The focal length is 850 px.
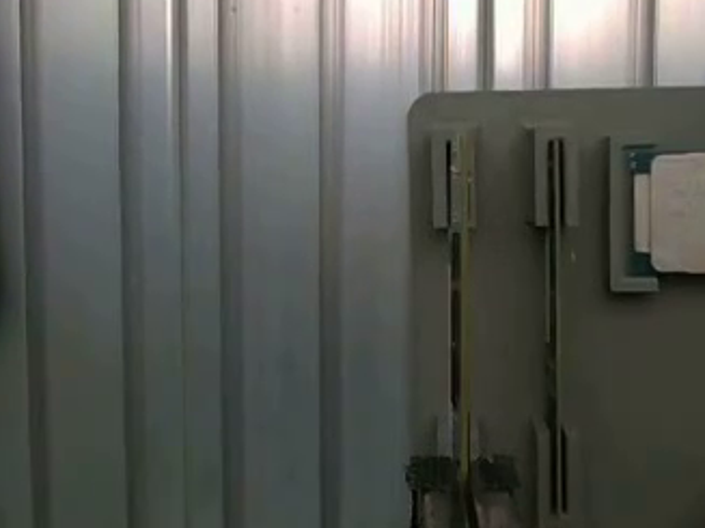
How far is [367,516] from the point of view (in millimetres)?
344

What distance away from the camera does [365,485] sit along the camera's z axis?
34.3 centimetres

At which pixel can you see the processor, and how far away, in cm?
(703,212), 29.9 cm

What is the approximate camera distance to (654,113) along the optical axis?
310 millimetres

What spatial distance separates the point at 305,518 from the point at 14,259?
156mm

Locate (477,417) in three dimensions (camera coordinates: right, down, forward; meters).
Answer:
(0.048, 0.059, 0.329)

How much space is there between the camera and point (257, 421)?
13.62 inches

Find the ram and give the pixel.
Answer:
(460, 335)

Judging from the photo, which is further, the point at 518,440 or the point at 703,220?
the point at 518,440

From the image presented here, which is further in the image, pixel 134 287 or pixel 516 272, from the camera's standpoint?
pixel 134 287

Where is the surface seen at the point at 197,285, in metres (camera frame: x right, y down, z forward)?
(-0.061, 0.008, 0.343)

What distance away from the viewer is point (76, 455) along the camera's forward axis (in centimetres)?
35.6

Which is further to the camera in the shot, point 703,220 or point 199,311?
point 199,311

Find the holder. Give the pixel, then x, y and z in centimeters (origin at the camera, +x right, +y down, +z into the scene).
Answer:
(684, 399), at (12.7, 5.2, 32.0)

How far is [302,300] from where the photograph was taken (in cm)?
33.9

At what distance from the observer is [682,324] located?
12.44 inches

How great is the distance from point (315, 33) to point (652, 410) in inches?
7.67

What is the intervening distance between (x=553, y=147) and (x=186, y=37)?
5.88 inches

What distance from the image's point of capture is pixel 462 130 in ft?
0.977

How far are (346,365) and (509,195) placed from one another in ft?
0.304
